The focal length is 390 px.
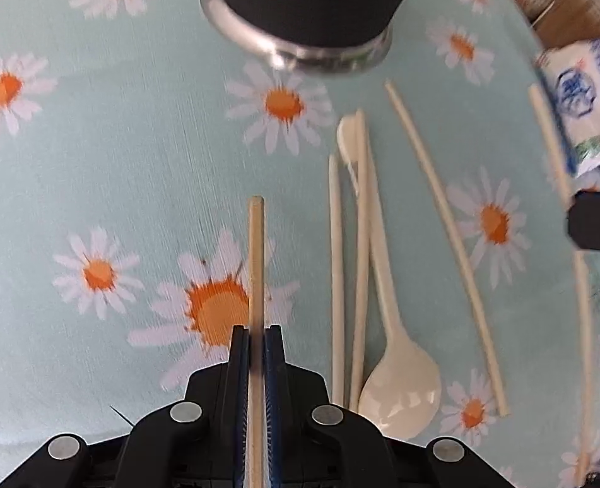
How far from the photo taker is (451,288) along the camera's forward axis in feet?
0.596

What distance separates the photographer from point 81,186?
0.481 ft

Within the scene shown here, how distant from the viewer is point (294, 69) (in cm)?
18.9

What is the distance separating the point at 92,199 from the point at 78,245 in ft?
0.068

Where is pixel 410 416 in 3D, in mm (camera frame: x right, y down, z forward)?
(49, 73, 151)

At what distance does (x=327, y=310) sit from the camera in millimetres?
162

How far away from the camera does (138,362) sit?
0.137 m

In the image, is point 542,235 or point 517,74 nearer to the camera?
point 542,235

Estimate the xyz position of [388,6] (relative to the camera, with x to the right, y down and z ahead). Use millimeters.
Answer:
(48, -119, 167)

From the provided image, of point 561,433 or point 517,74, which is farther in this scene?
point 517,74

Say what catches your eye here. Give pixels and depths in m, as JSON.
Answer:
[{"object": "wooden chopstick", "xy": [255, 262], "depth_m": 0.134}, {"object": "daisy tablecloth", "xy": [36, 172], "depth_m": 0.142}, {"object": "spoon", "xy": [389, 355], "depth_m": 0.153}]

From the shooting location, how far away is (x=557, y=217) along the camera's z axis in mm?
220

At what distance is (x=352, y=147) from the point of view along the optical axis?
0.595ft

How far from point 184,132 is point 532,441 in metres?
0.249

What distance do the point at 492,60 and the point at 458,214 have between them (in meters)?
0.143

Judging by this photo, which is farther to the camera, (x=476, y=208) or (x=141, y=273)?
(x=476, y=208)

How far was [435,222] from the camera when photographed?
18.8cm

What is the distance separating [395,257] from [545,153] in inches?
6.23
